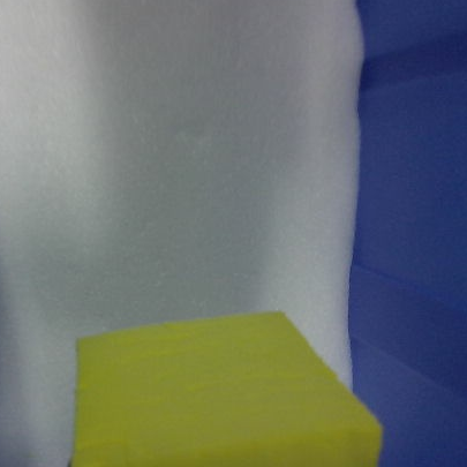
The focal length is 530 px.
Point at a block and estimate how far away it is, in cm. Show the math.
Pixel: (217, 422)
Opposite edges: (75, 422), (377, 422)
Span in the image = 377 - 75 = 302 px
Real span ~ 6.5 cm
Distance = focal length * real span / span in the image = 530 * 6.5 / 302 = 11.4 cm
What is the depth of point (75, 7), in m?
0.198
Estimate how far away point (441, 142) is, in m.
0.178
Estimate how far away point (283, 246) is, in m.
0.230
